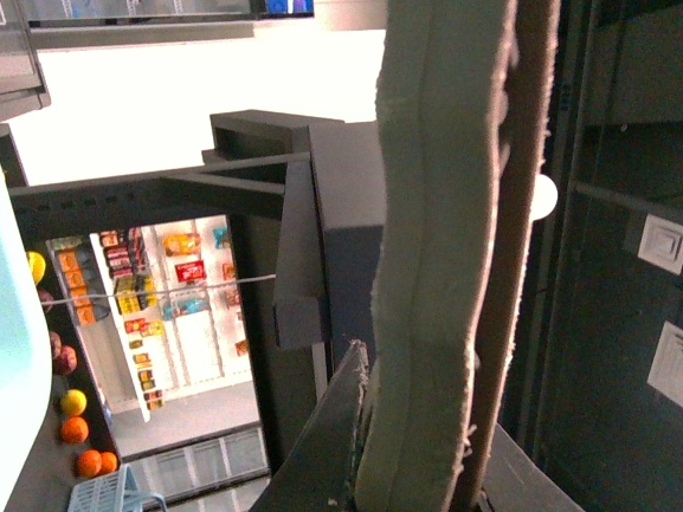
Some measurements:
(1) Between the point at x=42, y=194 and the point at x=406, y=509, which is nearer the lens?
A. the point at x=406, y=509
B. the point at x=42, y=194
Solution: A.
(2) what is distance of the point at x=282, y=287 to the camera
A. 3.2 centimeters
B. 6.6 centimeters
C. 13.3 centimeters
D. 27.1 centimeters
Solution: D.
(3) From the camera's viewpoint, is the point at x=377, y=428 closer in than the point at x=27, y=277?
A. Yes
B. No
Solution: A.
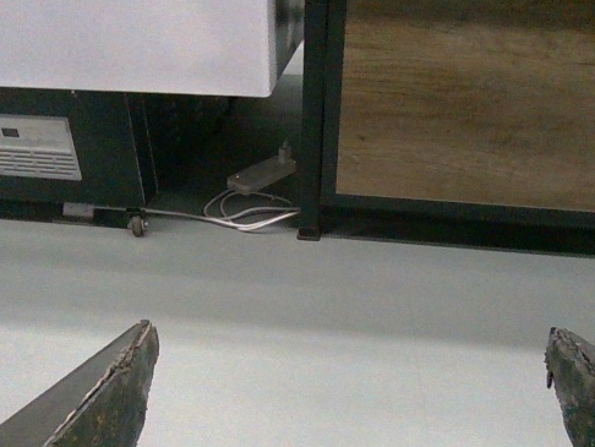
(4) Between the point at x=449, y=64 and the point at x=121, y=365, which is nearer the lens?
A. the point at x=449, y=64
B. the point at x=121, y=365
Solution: B.
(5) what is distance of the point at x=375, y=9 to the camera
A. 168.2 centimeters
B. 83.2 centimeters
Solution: B.
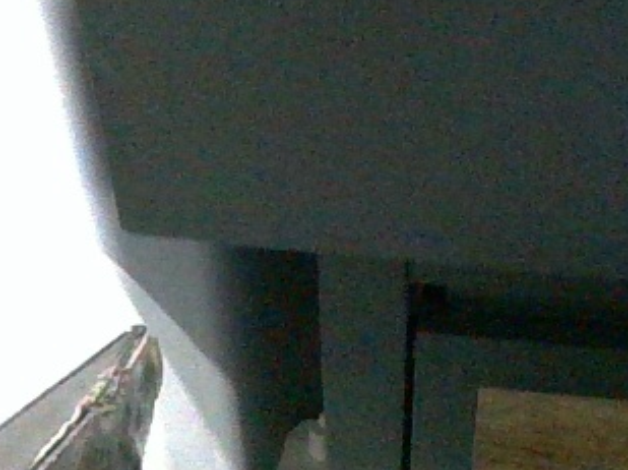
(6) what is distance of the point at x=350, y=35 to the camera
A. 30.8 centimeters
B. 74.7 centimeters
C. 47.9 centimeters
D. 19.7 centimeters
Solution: D.
